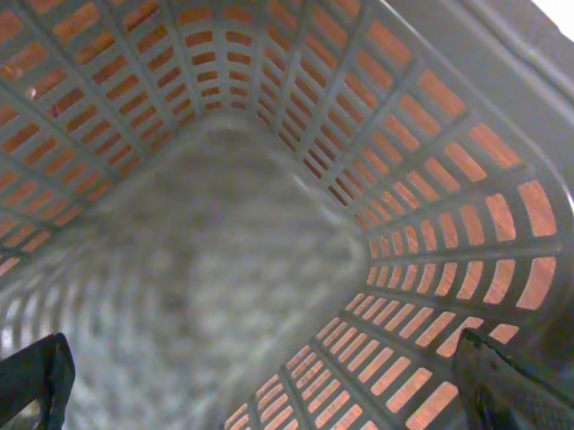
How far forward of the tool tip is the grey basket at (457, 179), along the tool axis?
That'd be 132 mm.
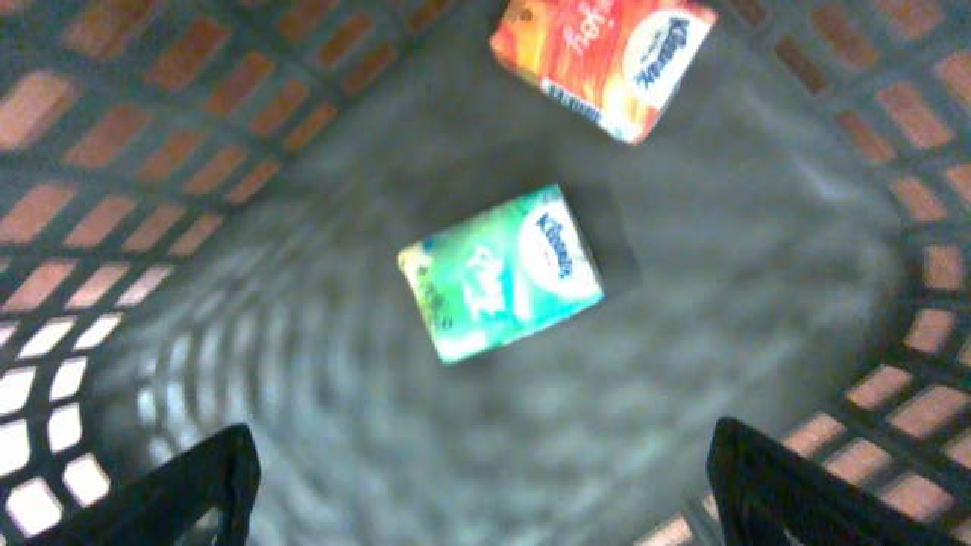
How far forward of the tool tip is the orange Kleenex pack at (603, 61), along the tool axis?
That'd be 137 mm.
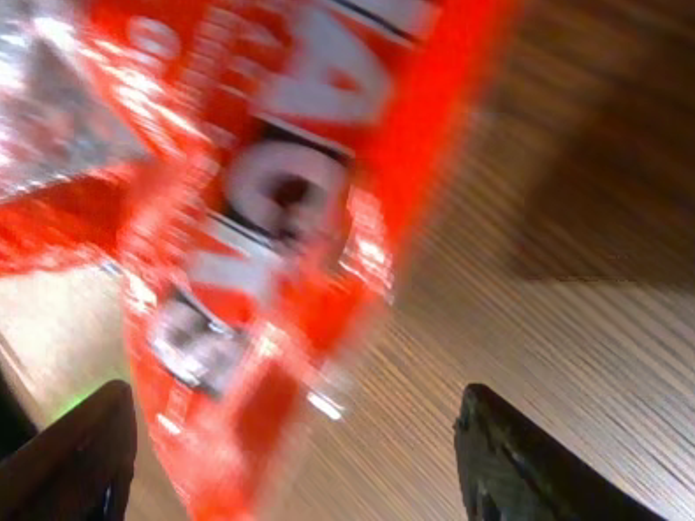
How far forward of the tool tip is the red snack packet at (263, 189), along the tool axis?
That'd be 9 mm.
